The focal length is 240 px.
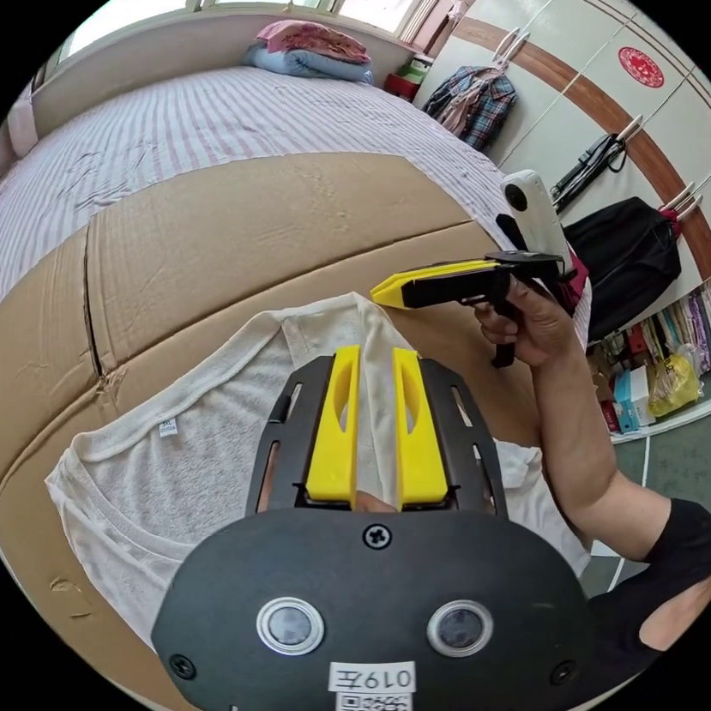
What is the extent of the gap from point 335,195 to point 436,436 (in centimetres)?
44.3

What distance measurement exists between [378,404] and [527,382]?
293 mm

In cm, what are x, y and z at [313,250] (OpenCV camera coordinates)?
(-6.1, -14.9, 32.2)

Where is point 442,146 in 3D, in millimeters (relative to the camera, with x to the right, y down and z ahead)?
(367, -917, 777)

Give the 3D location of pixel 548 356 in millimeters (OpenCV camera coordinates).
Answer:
(246, 2, 249)

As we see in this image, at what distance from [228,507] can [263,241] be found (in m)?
0.319

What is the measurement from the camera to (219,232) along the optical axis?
284 millimetres

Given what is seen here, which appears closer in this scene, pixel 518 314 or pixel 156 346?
pixel 156 346

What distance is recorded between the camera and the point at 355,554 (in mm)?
44

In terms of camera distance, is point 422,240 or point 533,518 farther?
point 422,240

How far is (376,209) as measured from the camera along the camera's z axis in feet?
1.319

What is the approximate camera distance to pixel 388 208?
1.369ft

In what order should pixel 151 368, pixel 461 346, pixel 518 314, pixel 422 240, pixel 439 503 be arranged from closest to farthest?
pixel 439 503, pixel 151 368, pixel 518 314, pixel 461 346, pixel 422 240

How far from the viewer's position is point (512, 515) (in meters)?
0.255

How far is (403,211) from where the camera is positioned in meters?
0.429

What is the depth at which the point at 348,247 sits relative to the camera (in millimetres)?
345

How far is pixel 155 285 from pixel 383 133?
0.909 metres

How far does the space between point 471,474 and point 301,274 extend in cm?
30.0

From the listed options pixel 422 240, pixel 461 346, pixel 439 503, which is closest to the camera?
pixel 439 503

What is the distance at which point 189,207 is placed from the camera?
28.1cm

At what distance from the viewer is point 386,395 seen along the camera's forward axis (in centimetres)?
26.7

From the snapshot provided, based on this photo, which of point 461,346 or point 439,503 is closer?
point 439,503
